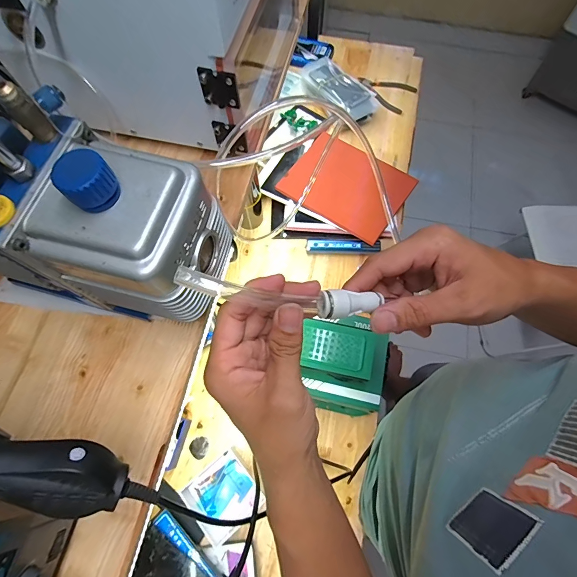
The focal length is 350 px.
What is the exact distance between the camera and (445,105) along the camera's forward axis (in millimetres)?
1738

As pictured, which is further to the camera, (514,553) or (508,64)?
(508,64)

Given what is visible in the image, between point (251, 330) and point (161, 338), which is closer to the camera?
point (251, 330)

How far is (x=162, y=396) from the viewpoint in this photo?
373 millimetres

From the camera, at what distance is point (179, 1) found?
0.303 metres

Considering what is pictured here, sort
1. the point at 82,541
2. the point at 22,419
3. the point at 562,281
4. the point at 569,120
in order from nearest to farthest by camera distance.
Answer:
the point at 562,281, the point at 82,541, the point at 22,419, the point at 569,120

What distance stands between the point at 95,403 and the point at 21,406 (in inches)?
2.98

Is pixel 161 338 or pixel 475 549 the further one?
pixel 161 338

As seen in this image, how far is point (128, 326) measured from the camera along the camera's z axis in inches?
15.55

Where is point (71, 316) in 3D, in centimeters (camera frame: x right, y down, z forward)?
(-24.3, 3.1, 39.8)

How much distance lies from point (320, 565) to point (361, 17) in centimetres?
210.9

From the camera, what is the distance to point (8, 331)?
0.395 metres

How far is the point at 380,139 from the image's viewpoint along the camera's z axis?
33.26 inches

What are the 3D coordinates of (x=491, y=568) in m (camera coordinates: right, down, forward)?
(0.109, 0.150, 0.190)

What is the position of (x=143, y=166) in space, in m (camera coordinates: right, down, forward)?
(-0.111, -0.094, 0.272)

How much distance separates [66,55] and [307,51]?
2.338ft

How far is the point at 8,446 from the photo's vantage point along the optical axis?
246 mm

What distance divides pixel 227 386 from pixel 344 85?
2.691 feet

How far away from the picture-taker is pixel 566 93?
4.781 feet

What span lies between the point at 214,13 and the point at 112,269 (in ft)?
0.773

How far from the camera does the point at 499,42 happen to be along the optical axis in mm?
1580

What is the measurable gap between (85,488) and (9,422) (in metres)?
0.179

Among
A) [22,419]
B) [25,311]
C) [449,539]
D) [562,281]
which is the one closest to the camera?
[449,539]
